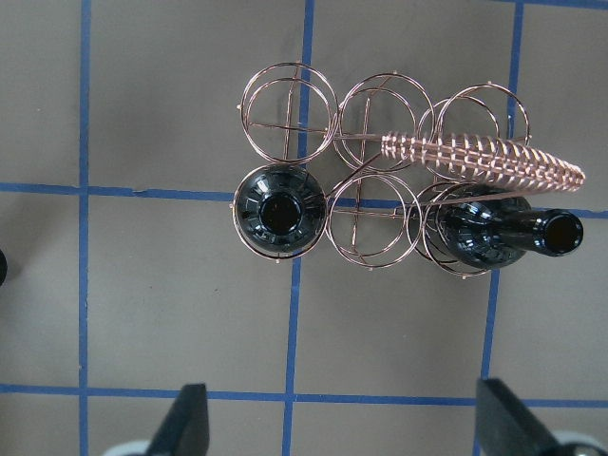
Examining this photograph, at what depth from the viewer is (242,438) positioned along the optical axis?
534 millimetres

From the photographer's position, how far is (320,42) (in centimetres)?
48.9

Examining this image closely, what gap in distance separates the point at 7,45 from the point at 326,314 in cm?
46.5

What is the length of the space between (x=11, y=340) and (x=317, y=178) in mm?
404

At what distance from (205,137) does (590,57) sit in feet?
1.479

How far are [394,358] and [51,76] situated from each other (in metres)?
0.508

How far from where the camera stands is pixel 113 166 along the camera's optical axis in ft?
1.619

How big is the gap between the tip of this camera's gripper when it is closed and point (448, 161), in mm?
102

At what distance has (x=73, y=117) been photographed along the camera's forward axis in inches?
19.12

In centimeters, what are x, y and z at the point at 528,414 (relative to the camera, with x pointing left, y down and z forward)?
(-6.0, 5.2, 12.0)

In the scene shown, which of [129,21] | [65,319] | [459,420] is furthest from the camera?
[459,420]

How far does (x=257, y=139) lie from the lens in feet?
1.633

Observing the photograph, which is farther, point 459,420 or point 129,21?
point 459,420

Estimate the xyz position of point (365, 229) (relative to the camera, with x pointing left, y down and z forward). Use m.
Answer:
(-0.065, 0.005, 0.513)

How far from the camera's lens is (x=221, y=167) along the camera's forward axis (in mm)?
499

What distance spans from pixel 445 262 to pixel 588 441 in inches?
13.16

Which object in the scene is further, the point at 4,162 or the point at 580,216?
the point at 580,216

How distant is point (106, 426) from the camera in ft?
1.725

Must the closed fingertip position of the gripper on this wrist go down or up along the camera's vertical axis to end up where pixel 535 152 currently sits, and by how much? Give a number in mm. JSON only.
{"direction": "up", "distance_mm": 91}

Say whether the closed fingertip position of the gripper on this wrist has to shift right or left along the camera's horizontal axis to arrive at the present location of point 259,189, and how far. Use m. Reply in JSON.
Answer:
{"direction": "left", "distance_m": 0.049}

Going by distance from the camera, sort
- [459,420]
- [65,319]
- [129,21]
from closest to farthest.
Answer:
[129,21]
[65,319]
[459,420]

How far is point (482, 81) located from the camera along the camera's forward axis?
50.1 cm

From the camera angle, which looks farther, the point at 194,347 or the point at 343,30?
the point at 194,347

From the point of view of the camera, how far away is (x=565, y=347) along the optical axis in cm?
54.0

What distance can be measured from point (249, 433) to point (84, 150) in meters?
0.385

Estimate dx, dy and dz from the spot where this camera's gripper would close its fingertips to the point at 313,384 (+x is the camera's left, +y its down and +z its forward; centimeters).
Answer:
(0.6, 13.3, 37.1)

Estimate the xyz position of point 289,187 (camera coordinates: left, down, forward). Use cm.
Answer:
(1.5, -2.8, 33.1)
